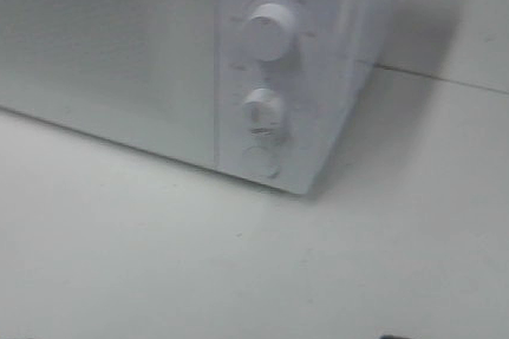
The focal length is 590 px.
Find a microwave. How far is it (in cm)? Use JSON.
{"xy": [229, 70], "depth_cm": 48.2}
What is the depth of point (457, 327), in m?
0.482
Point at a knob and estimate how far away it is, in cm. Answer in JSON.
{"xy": [268, 31], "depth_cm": 42.3}
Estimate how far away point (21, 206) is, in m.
0.591
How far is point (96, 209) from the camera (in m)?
0.585
